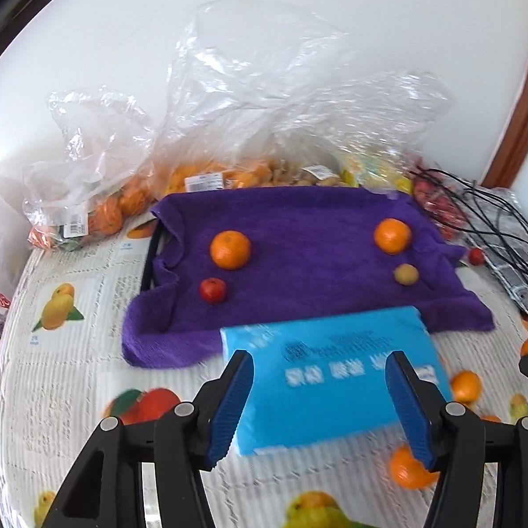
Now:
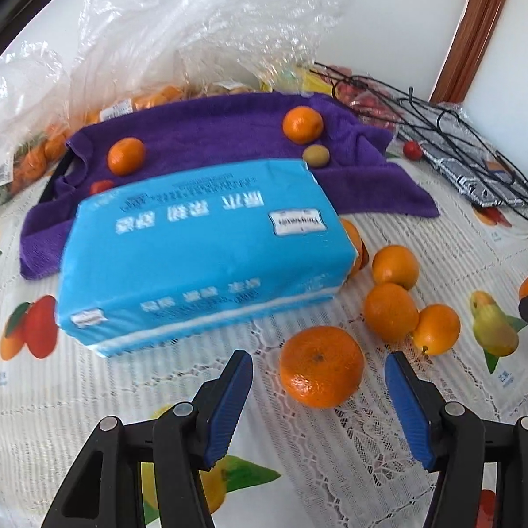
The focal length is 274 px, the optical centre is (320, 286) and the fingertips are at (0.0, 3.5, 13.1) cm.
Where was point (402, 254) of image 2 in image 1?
[471, 378]
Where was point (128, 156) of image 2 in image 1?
[235, 253]
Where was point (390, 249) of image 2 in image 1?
[463, 375]
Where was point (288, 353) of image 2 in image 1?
[396, 454]
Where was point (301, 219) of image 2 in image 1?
[424, 374]
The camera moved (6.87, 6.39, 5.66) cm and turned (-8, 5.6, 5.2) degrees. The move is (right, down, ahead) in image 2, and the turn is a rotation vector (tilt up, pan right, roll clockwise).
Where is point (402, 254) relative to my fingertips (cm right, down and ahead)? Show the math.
Same point in image 1: (471, 378)
Lens distortion: too large to triangulate
Depth ≈ 17.5 cm
Right of the camera ≈ 5.5 cm
Down from the camera ≈ -2.1 cm
Offset = (right, down, depth) - fingertips = (5.5, -2.1, 17.5) - (0.0, 3.5, 13.1) = (5.5, -5.6, 4.4) cm
Between the fingers? no
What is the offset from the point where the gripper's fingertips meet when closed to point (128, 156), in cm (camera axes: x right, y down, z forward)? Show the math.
Same point in image 1: (235, 253)
Lens distortion: too large to triangulate
Depth ≈ 18.7 cm
Right of the camera ≈ -18.0 cm
Down from the camera ≈ -12.3 cm
Offset = (right, down, depth) - fingertips = (-18.0, -12.3, 18.7) - (0.0, 3.5, 13.1) = (-18.0, -15.8, 5.6) cm
Between the fingers? no
